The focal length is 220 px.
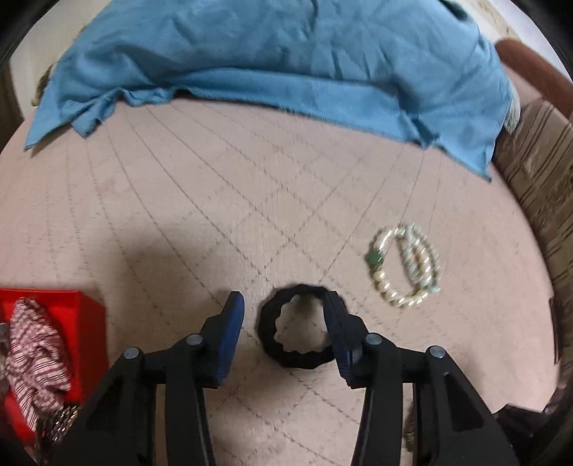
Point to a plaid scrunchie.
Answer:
[34,362]

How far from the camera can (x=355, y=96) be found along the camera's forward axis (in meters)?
0.27

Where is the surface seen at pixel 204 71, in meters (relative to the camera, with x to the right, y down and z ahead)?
(-0.117, -0.247, 0.235)

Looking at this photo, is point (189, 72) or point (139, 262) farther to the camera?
point (189, 72)

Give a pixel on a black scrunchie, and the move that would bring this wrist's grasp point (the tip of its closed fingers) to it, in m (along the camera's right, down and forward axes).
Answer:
(297, 328), offset (0.008, 0.020, -0.003)

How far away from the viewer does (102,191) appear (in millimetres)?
148

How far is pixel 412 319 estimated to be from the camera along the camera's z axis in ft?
0.47

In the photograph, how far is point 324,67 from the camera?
242 mm

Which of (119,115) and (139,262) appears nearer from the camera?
(139,262)

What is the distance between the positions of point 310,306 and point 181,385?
97 millimetres

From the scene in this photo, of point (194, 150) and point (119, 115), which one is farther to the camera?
point (119, 115)

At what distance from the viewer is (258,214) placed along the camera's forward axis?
0.16 m

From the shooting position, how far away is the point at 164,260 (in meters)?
0.13

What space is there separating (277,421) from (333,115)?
331 mm

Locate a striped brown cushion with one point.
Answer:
(537, 172)

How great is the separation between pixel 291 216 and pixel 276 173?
47mm

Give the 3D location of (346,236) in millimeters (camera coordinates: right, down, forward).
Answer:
(48, -3, 168)

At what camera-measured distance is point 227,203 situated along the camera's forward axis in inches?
6.45

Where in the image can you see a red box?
(82, 323)

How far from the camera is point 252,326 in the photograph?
12.3 centimetres

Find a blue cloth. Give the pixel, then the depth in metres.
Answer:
[279, 61], 0.232 metres

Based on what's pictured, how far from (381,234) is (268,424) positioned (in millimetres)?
163
